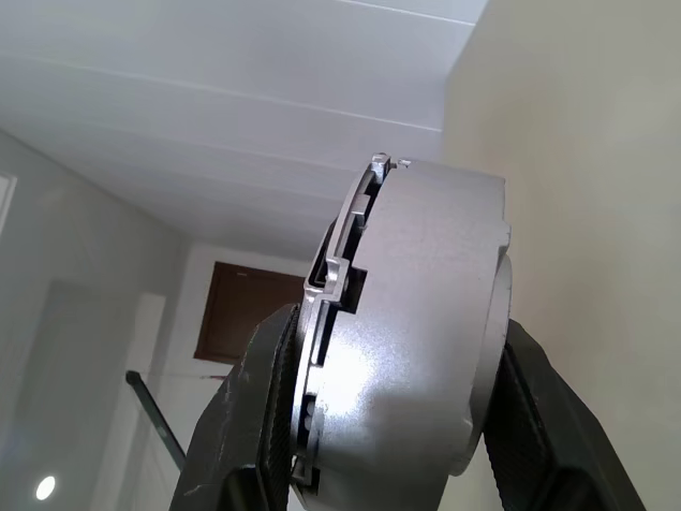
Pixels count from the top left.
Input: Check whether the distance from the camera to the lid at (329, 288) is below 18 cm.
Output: yes
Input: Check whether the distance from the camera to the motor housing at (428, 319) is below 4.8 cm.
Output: no
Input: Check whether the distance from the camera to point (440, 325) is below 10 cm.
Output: yes
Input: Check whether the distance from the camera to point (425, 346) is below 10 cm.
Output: yes
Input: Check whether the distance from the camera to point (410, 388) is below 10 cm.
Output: yes
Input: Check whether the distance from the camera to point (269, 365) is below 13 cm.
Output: yes
